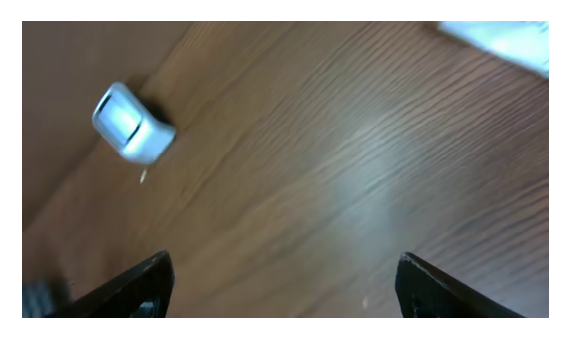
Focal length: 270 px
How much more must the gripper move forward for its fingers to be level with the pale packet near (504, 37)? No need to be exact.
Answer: 10 inches forward.
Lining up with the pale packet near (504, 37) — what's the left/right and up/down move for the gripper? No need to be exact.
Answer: Go 10 inches right and 3 inches up.
